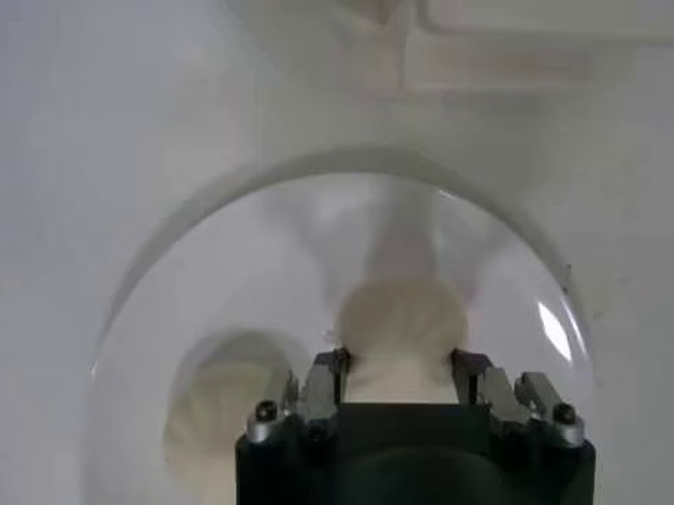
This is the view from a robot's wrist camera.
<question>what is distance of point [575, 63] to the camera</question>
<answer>Point [575, 63] lies at roughly 31.5 cm from the camera.</answer>
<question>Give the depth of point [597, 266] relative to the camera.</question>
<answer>Seen from the camera, point [597, 266] lies at a depth of 31.3 cm.</answer>
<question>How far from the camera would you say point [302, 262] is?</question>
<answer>In this image, the depth of point [302, 262] is roughly 28.9 cm.</answer>
